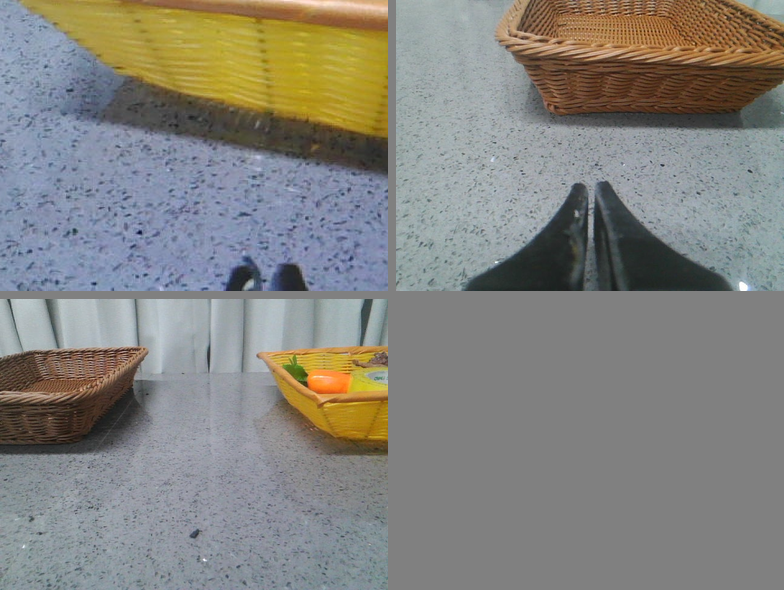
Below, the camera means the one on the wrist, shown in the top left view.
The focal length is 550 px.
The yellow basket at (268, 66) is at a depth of 19.9 cm.
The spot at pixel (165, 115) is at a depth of 24.4 cm.
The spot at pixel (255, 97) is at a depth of 22.8 cm.
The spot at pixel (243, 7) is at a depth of 17.0 cm.
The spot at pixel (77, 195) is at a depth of 20.6 cm.
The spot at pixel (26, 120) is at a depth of 24.6 cm.
